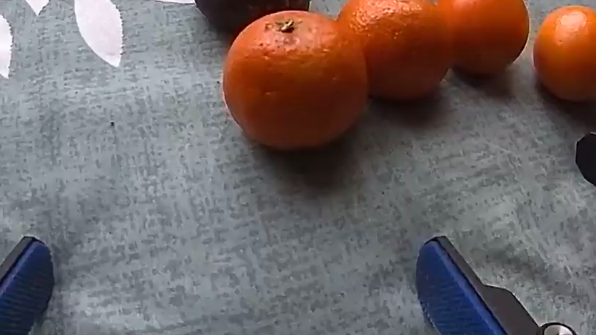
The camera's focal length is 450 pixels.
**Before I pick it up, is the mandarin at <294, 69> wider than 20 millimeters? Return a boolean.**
true

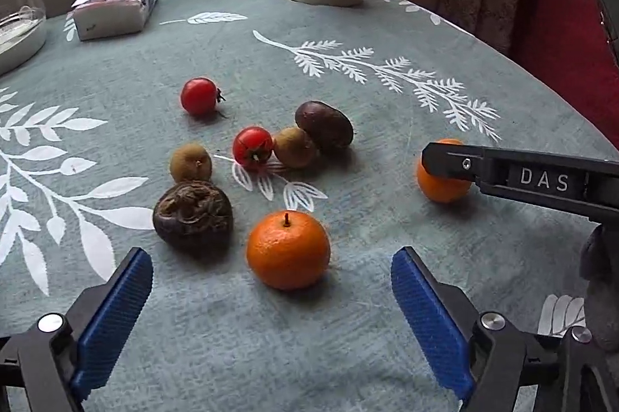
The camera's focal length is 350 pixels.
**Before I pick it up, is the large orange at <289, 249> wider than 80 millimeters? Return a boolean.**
false

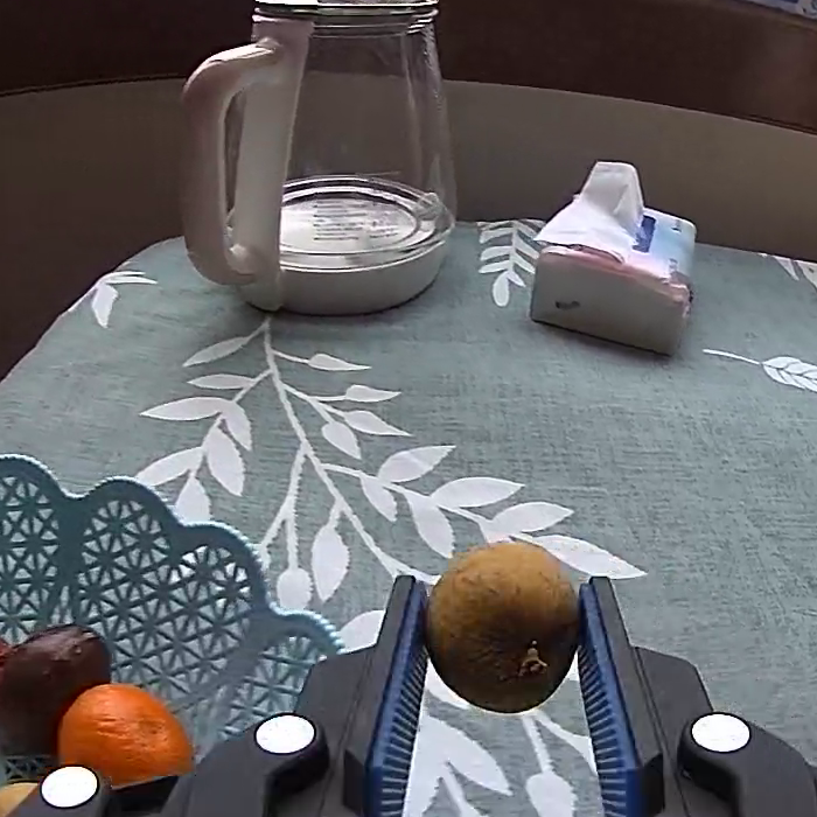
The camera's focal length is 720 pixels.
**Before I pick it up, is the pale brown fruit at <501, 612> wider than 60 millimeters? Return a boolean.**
false

